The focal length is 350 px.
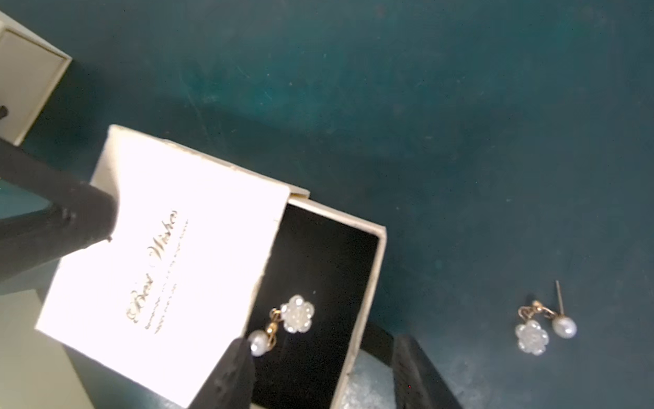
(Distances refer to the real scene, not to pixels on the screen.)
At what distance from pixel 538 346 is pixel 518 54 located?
0.380ft

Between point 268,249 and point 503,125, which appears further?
point 503,125

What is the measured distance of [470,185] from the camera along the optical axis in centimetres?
15.9

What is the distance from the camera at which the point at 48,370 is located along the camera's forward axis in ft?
0.532

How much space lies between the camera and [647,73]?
155mm

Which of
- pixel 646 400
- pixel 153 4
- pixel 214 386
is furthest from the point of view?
pixel 153 4

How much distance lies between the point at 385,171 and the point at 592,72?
0.099 meters

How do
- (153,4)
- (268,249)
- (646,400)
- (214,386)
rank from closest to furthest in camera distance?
(214,386)
(268,249)
(646,400)
(153,4)

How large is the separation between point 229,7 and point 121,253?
12.2 cm

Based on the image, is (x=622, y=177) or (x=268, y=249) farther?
(x=622, y=177)

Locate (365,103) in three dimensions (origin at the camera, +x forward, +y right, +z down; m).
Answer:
(0.164, 0.018, -0.045)

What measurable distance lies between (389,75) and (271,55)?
5.9 centimetres

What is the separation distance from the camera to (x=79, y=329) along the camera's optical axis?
0.130 metres

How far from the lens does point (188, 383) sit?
0.125 meters

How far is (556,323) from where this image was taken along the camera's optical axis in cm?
15.2

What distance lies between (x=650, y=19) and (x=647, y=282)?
106mm

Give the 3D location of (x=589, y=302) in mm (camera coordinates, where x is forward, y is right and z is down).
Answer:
(155, 106, 36)

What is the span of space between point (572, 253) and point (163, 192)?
0.546ft

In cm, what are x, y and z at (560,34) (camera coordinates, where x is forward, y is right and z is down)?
(15.9, 10.5, -7.2)

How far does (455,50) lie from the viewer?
16.2cm

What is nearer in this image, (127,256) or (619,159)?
(127,256)

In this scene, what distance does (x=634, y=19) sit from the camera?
0.156 m

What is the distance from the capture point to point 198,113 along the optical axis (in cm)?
17.0
